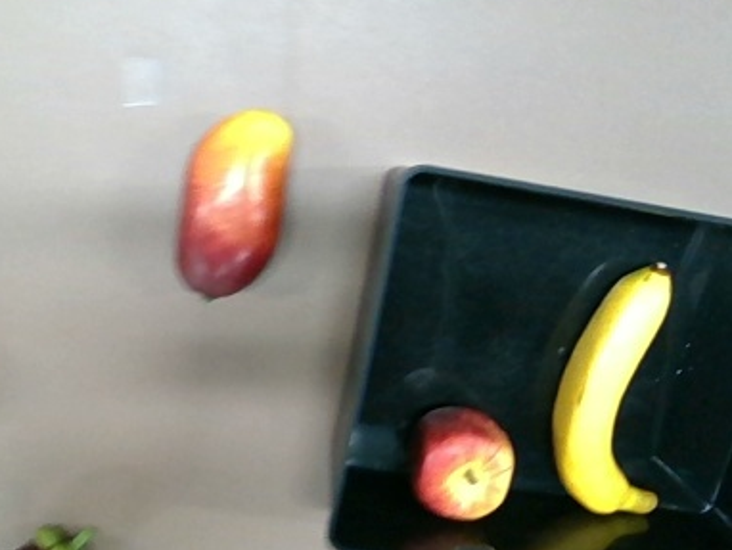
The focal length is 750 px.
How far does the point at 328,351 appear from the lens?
52.5cm

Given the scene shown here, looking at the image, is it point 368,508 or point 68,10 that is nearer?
point 68,10

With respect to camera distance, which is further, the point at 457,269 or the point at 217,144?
the point at 457,269

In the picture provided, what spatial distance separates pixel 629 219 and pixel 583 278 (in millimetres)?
50

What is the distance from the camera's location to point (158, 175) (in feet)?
1.568

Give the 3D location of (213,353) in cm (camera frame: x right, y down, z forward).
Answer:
(-10.7, 5.5, 51.3)

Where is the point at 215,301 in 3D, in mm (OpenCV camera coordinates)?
(-104, 18, 503)

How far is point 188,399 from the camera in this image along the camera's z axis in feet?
1.700

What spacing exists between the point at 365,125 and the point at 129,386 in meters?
0.243

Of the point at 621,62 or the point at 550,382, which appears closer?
the point at 621,62

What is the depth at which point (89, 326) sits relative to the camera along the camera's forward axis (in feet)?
1.625

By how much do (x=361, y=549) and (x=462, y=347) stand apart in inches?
6.37

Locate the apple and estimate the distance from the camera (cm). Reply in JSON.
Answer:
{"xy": [462, 462], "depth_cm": 49.3}

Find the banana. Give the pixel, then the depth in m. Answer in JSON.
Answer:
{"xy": [612, 391], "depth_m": 0.523}

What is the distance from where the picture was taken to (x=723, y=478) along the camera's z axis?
59.1 centimetres

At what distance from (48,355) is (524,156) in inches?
13.87

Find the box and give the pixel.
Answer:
(366, 336)

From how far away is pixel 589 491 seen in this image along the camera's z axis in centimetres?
54.5

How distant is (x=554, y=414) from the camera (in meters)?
0.546

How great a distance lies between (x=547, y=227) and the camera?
523 millimetres
